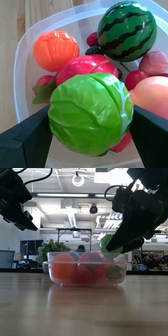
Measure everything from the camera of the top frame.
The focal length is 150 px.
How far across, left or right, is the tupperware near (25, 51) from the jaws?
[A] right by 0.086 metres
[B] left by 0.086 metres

B

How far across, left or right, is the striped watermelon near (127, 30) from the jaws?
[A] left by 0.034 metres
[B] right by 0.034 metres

B

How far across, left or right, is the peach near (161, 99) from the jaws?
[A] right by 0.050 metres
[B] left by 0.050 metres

A

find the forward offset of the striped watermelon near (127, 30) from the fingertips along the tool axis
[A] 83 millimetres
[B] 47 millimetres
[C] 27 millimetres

B

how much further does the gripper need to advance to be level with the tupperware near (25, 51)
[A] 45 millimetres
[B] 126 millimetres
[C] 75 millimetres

B

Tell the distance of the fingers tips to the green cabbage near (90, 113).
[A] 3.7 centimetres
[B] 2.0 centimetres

A

